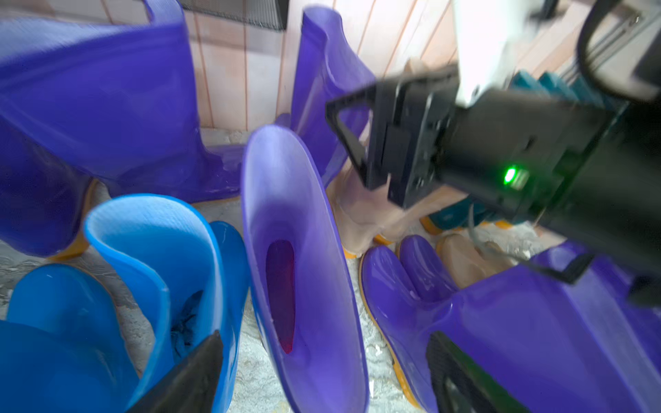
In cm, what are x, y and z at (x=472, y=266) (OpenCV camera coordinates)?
(28.3, 9.9, 44.2)

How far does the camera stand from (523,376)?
19.2 cm

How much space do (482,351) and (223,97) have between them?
21.59 inches

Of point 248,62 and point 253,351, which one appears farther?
point 248,62

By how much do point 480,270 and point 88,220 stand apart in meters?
0.534

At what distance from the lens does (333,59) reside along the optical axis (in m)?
0.231

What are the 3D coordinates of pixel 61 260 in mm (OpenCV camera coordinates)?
(-361, 62, 316)

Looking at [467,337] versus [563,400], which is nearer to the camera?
[563,400]

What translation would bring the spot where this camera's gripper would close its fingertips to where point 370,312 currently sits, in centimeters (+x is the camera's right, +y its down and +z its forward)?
(7.6, 10.6, 28.7)

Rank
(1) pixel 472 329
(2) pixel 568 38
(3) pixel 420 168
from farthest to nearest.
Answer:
1. (2) pixel 568 38
2. (1) pixel 472 329
3. (3) pixel 420 168

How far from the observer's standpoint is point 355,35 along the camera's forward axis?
0.422 metres

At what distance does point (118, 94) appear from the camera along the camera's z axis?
0.200m

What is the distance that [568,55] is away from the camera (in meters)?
0.527

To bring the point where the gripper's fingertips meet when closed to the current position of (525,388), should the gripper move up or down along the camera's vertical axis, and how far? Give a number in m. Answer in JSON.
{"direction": "down", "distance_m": 0.088}

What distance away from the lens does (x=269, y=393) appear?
0.309m

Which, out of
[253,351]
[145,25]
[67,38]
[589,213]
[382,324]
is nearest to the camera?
[589,213]

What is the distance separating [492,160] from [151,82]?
27.8 centimetres

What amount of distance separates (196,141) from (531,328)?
0.407m

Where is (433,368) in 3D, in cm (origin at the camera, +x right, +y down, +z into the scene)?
(4.2, 5.7, 8.9)

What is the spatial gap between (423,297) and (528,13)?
352mm

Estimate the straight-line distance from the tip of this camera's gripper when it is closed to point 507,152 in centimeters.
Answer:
11.2

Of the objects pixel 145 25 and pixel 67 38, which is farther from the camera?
pixel 145 25

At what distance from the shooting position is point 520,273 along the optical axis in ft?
0.653

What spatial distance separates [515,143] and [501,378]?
215mm

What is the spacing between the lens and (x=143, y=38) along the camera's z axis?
18.9 centimetres

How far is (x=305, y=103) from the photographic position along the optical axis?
0.994ft

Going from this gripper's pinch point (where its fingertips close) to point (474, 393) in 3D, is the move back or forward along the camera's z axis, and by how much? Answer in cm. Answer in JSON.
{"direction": "back", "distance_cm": 3.0}
